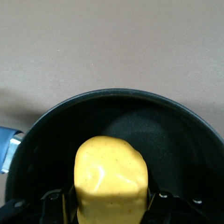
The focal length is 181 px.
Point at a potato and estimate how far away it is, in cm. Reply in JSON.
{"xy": [110, 179], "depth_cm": 12.6}
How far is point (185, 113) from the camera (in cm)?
11.1
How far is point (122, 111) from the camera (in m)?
0.193
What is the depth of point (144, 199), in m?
0.128
